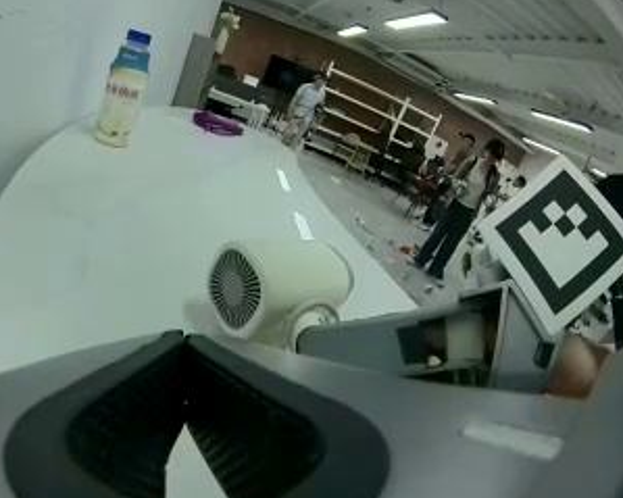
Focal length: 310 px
**Question:** Guess how far the spot at (x=401, y=234) is from the lens.
**Answer:** Estimated at 4.701 metres.

**Question:** In three-dimensional space, how far apart are the spot at (x=3, y=238) and the spot at (x=182, y=134)?
**Answer:** approx 0.552 metres

**Question:** camera to the spot at (x=3, y=238) distance pls
**Answer:** It's about 0.184 metres away.

**Question:** Depth estimate for the spot at (x=378, y=109), please.
**Answer:** 5.023 metres from the camera.

**Question:** Depth reading at the spot at (x=182, y=134)?
**Answer:** The spot at (x=182, y=134) sits about 0.662 metres away.

**Question:** What's the range from the camera to the spot at (x=11, y=203)?
**Answer:** About 0.214 metres.

